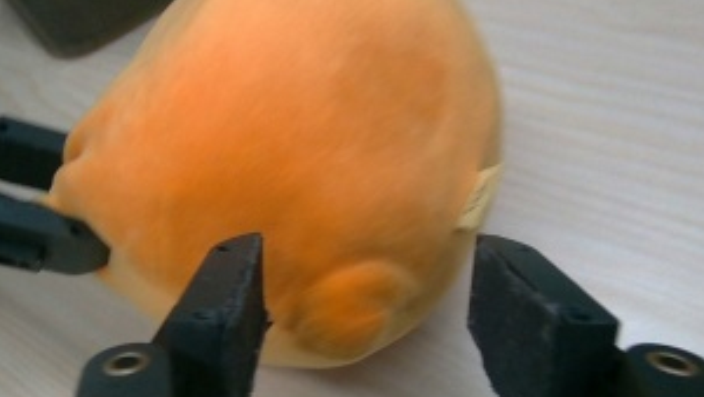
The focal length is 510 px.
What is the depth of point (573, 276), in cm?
18.3
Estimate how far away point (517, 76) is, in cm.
24.2
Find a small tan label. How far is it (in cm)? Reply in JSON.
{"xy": [486, 184], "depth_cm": 14.3}
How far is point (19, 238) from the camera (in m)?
0.140
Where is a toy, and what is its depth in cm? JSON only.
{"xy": [294, 120], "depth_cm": 12.3}
